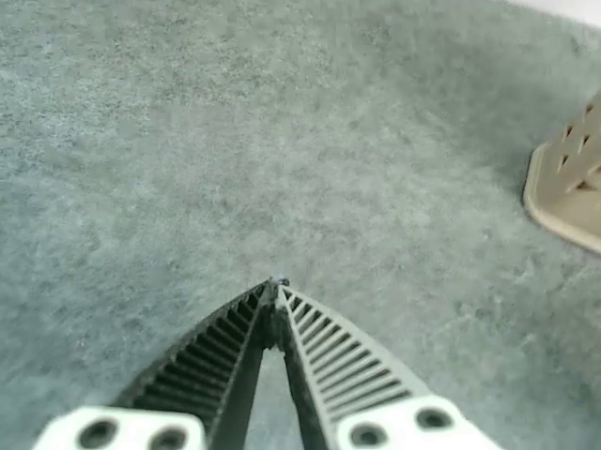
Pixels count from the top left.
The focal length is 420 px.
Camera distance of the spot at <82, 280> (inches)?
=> 7.2 inches
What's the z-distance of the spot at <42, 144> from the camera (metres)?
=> 0.215 metres
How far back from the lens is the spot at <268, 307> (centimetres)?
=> 12.3 centimetres
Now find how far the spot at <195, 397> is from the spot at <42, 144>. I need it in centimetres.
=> 18.6 centimetres
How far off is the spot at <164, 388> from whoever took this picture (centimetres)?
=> 8.5 centimetres
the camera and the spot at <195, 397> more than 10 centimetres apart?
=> no
